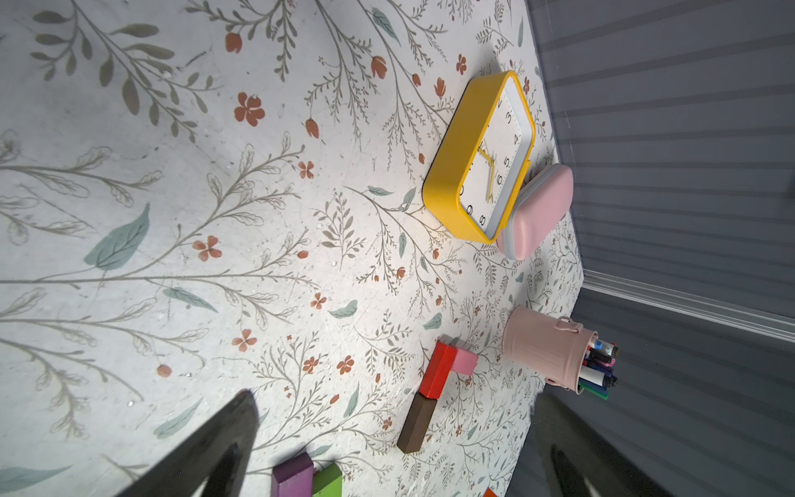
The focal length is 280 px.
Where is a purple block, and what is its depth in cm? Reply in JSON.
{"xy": [294, 473], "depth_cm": 21.4}
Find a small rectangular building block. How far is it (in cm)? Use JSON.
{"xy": [443, 358], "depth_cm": 32.8}
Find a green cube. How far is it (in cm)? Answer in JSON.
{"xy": [327, 482], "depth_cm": 24.0}
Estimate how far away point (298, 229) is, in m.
0.195
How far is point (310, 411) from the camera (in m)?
0.231
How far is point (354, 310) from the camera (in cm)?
24.3
